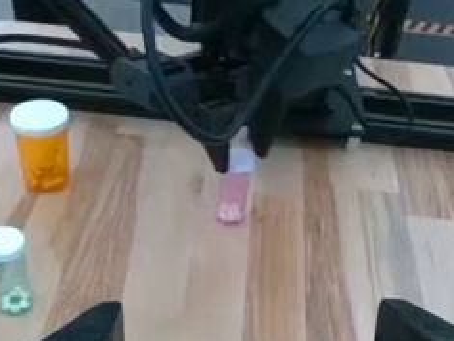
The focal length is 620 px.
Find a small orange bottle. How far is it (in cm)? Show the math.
Position in the image: (39, 115)
Edges: (39, 100), (39, 190)
Size in the image = 190 − 100 = 90 px
Physical size ≈ 7.5 cm
Depth = focal length × physical size / size in the image = 620 × 7.5 / 90 = 51.7 cm
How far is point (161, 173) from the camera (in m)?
0.555
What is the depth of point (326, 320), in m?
0.440
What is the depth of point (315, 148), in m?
0.597
